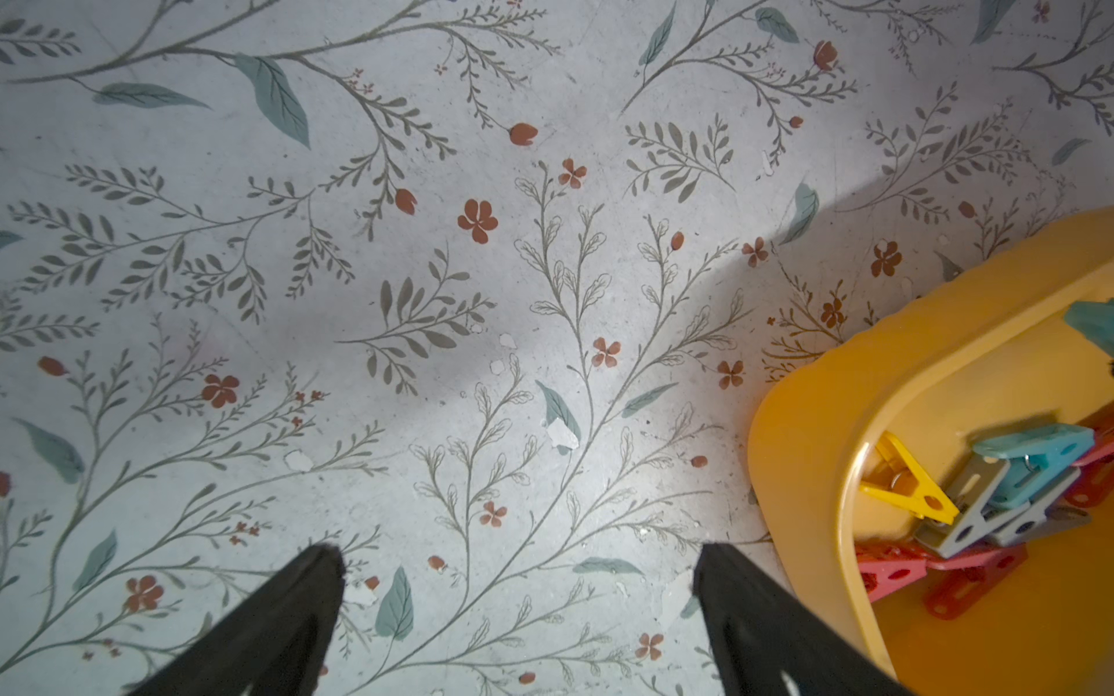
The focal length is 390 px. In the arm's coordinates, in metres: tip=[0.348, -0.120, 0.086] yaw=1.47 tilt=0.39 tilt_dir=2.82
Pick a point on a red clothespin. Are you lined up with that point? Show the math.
Red clothespin: pixel (891, 561)
Going straight down, the gripper lands at: (520, 447)
Error right in the image: about 0.172 m
Error up in the image: about -0.051 m
Image right, in the arm's axes = (cos(yaw), sin(yaw)) = (cos(1.47), sin(1.47)) = (0.101, 0.995)
Image up, in the arm's axes = (-sin(yaw), cos(yaw)) = (-0.995, 0.101)
Move = error right * image right + error up * image up = 0.172 * (0.101, 0.995) + (-0.051) * (-0.995, 0.101) = (0.068, 0.166) m
Target = tip + move = (0.348, -0.120) + (0.068, 0.166) = (0.416, 0.046) m
Length of the move = sqrt(0.068^2 + 0.166^2) = 0.179 m
Lined up (within 0.02 m)? 0.179 >= 0.02, so no
